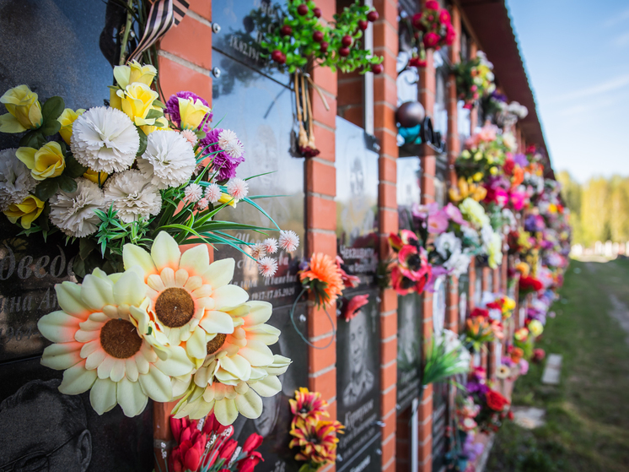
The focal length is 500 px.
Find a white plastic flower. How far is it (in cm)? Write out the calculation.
Position in the image: (108, 344)
Opposite edges: (61, 284), (155, 400)
Apparent span = √((155 − 61)² + (400 − 284)²) = 149 px
Real span ≈ 16.3 cm
Distance from the camera = focal length × real span / apparent span = 500 × 16.3 / 149 = 54.7 cm
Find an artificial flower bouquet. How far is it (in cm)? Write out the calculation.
Position in the image: (444, 358)
Opposite edges: (425, 385), (458, 337)
Apparent span = √((458 − 425)² + (385 − 337)²) = 58 px
Real span ≈ 20.5 cm
Distance from the camera = focal length × real span / apparent span = 500 × 20.5 / 58 = 176.7 cm
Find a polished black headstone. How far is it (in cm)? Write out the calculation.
Position in the image: (263, 157)
Opposite edges: (245, 66), (278, 304)
Apparent span = √((278 − 245)² + (304 − 66)²) = 240 px
Real span ≈ 45.3 cm
Distance from the camera = focal length × real span / apparent span = 500 × 45.3 / 240 = 94.4 cm
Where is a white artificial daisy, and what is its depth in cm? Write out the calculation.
Position in the image: (104, 140)
Opposite edges: (72, 123), (135, 155)
Apparent span = √((135 − 72)² + (155 − 123)²) = 71 px
Real span ≈ 7.8 cm
Distance from the camera = focal length × real span / apparent span = 500 × 7.8 / 71 = 54.9 cm
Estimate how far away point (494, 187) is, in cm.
218.8
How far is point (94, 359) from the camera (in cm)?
54.0
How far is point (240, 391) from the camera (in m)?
0.612
